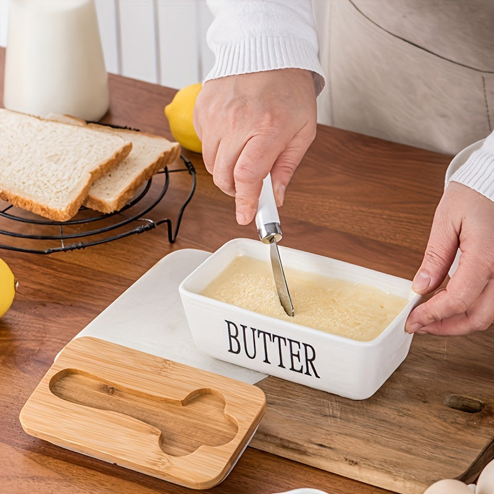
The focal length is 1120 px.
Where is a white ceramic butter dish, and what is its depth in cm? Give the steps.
Location: (290, 336)
Edges: (181, 297), (407, 353)
Apparent size = sqrt((407 - 181)**2 + (353 - 297)**2) = 233 px
Real size ~ 15.7 cm
Distance from the camera = focal length * real size / apparent size = 1120 * 15.7 / 233 = 75.5 cm
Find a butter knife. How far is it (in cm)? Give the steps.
Location: (272, 239)
Edges: (264, 178), (288, 314)
Apparent size = sqrt((288 - 264)**2 + (314 - 178)**2) = 138 px
Real size ~ 9.7 cm
Distance from the camera = focal length * real size / apparent size = 1120 * 9.7 / 138 = 78.7 cm
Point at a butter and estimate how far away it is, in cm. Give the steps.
Location: (309, 298)
Edges: (214, 280), (394, 317)
Apparent size = sqrt((394 - 214)**2 + (317 - 280)**2) = 184 px
Real size ~ 12.7 cm
Distance from the camera = focal length * real size / apparent size = 1120 * 12.7 / 184 = 77.3 cm
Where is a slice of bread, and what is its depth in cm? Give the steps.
Location: (128, 167)
Edges: (84, 202), (163, 137)
Apparent size = sqrt((163 - 84)**2 + (202 - 137)**2) = 102 px
Real size ~ 8.9 cm
Distance from the camera = focal length * real size / apparent size = 1120 * 8.9 / 102 = 97.7 cm
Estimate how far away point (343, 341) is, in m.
0.721
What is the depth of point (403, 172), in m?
1.022
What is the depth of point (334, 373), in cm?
74.3
